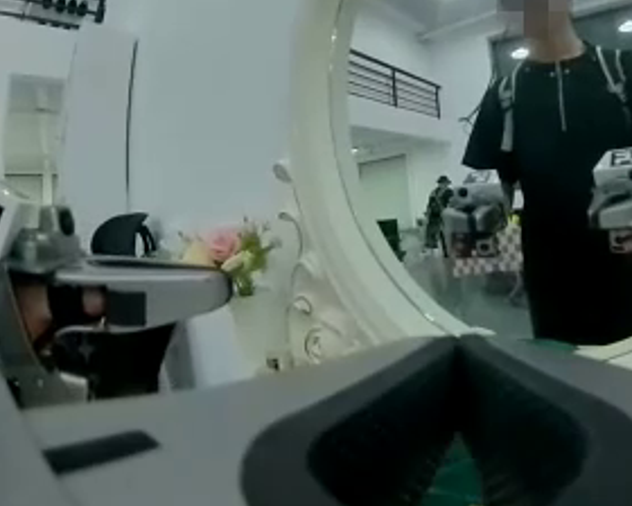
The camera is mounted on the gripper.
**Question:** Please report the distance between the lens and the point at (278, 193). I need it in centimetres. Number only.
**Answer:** 46.7

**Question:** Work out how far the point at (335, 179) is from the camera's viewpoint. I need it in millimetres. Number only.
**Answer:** 405

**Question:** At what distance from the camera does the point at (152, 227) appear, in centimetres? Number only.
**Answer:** 106.6

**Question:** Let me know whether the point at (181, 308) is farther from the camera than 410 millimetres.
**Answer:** Nope.

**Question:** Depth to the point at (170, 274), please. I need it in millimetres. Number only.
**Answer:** 216

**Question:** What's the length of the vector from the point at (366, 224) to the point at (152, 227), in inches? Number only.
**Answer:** 34.1

